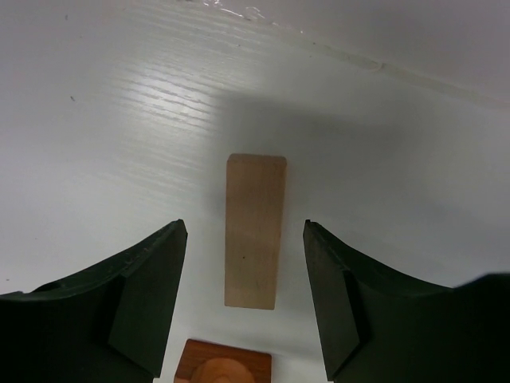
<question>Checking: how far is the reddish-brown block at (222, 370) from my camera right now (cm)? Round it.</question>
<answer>Approximately 21cm</answer>
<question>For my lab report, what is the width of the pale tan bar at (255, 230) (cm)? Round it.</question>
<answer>Approximately 3cm</answer>
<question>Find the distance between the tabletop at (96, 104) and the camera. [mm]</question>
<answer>Approximately 162mm</answer>
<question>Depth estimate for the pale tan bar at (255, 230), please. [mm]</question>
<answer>Approximately 166mm</answer>
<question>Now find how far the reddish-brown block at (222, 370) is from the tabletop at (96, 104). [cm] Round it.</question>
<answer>Approximately 18cm</answer>
